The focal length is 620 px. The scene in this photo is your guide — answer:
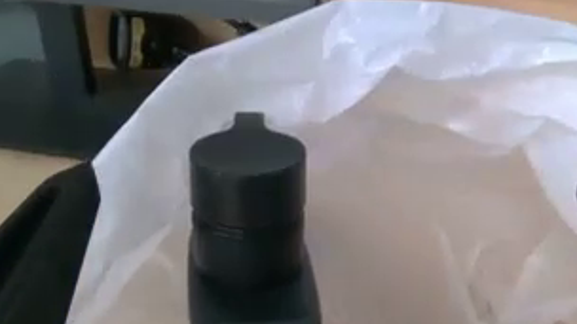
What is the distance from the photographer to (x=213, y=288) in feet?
0.54

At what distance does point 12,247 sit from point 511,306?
27.0 cm

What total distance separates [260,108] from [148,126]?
0.04m

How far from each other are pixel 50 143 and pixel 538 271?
0.38m

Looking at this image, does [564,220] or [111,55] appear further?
[111,55]

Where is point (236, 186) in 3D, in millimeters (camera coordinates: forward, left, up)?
(154, 13, -6)

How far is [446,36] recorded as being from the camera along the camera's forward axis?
0.672 feet

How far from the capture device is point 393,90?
0.697 ft

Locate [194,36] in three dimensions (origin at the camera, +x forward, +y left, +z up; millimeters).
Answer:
(660, 99, 130)

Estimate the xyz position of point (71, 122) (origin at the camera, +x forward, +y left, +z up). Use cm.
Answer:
(53.0, 18.5, 3.3)

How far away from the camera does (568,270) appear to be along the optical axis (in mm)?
302

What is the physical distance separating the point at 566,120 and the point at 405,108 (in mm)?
75

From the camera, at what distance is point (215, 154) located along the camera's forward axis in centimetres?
16.2

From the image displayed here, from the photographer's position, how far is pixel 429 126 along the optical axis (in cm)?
25.7

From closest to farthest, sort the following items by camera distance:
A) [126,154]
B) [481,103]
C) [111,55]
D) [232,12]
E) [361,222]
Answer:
[126,154] → [481,103] → [361,222] → [232,12] → [111,55]

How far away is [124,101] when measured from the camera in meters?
0.57

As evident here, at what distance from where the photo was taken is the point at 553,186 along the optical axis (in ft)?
0.91

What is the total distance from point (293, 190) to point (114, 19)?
550mm

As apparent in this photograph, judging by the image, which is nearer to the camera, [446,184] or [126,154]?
[126,154]

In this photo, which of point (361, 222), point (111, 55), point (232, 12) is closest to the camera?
point (361, 222)

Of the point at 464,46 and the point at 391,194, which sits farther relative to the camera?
the point at 391,194

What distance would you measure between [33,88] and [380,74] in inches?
19.29

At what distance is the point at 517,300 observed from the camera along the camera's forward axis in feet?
1.01
